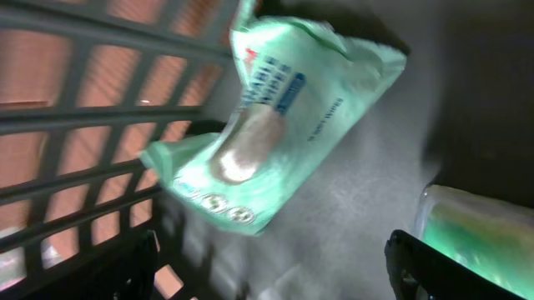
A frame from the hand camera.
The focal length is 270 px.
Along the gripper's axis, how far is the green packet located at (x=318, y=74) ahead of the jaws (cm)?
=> About 3.8 centimetres.
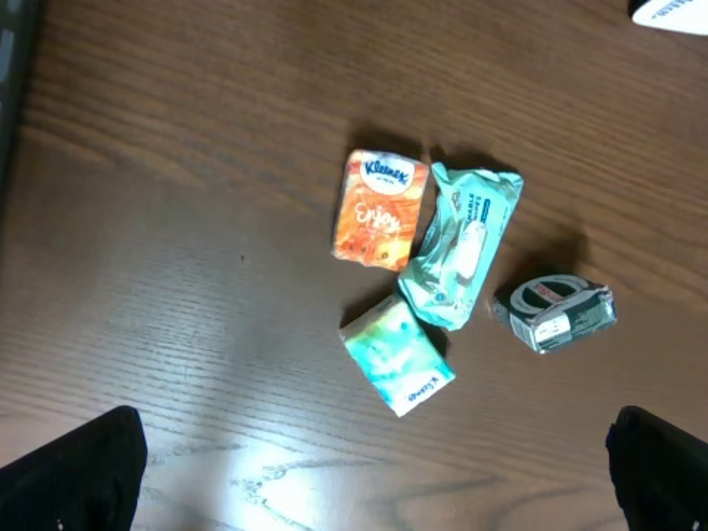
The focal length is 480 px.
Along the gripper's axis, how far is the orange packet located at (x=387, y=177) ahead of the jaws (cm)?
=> About 23.6 centimetres.
